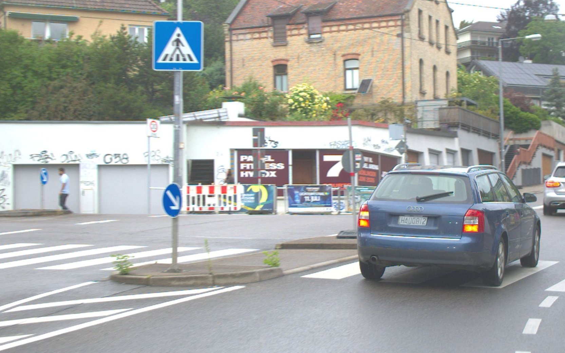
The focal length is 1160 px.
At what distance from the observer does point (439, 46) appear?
236ft

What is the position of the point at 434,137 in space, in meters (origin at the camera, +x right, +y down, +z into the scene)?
(6.94, -1.77, 53.16)

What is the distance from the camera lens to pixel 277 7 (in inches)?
2932

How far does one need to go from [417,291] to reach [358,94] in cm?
5653

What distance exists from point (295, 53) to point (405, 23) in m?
7.14

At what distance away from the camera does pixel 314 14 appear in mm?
71793

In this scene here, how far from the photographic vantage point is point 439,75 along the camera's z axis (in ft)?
235

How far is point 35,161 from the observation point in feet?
138

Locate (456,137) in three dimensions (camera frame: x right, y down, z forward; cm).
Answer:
(846, -187, 5666)

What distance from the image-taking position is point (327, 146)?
43977 millimetres

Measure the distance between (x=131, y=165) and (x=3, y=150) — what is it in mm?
4657

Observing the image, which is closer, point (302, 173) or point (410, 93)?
point (302, 173)

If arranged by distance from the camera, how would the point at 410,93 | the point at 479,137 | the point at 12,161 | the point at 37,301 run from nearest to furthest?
the point at 37,301, the point at 12,161, the point at 479,137, the point at 410,93

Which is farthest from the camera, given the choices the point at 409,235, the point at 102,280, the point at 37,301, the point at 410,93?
the point at 410,93

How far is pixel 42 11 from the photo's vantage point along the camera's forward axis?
6047 centimetres

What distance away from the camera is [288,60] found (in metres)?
71.7

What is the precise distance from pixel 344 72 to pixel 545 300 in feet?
190

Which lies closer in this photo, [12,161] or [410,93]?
[12,161]

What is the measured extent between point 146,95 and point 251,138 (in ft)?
18.6

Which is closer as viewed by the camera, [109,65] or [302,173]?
[302,173]

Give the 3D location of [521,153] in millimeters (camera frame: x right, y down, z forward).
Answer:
(15711, -1526, 76426)

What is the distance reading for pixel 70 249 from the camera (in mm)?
19004

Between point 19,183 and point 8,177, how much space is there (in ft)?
1.44
